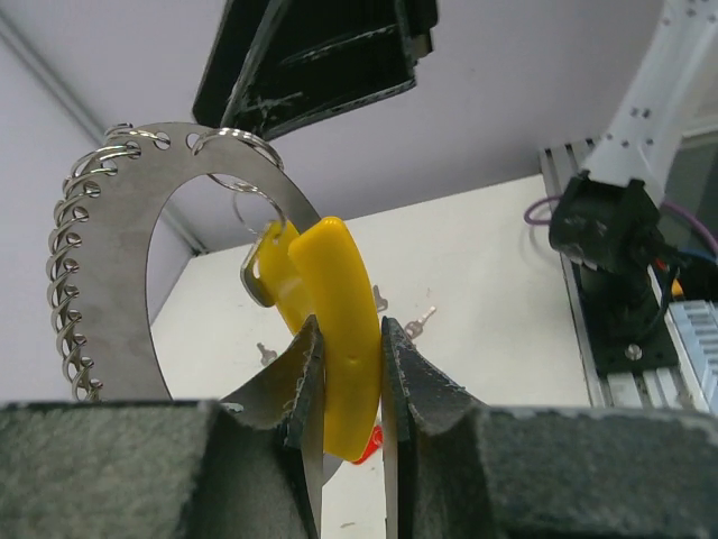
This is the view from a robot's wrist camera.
In camera coordinates, pixel [228, 352] has a depth of 674 mm.
Of pixel [85, 255] and pixel [349, 39], the one farther from the camera is pixel [349, 39].
From the viewpoint of this photo, pixel [26, 382] is 636 mm away.
The distance from the camera to pixel [379, 240] is 708 mm.
Measured from the camera, pixel [465, 277] is 580 mm away.
